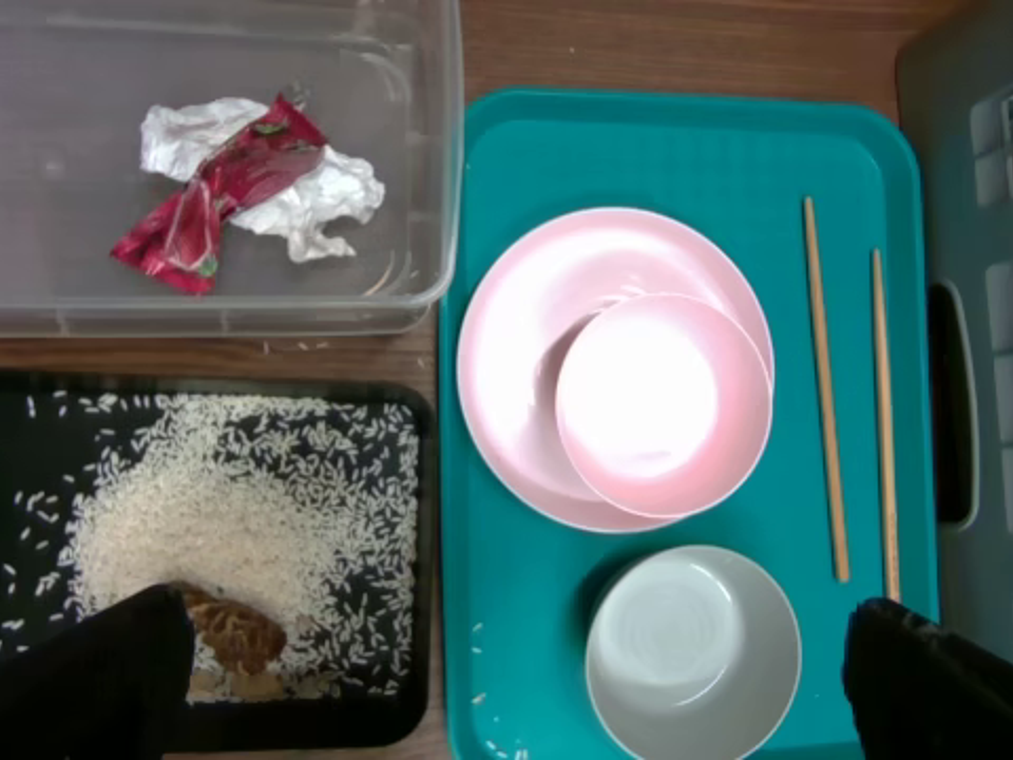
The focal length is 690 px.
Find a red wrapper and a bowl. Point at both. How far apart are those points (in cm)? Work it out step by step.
Red wrapper: at (269, 155), depth: about 32.1 cm
Bowl: at (695, 634), depth: about 40.8 cm
Difference across the image: about 34.0 cm
Depth difference = 40.8 - 32.1 = 8.7 cm
Straight-line distance = sqrt(difference across the image^2 + depth difference^2) = sqrt(34.0^2 + 8.7^2) = 35.1 cm
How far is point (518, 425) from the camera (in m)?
0.391
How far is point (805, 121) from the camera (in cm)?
43.3
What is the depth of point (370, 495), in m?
0.389
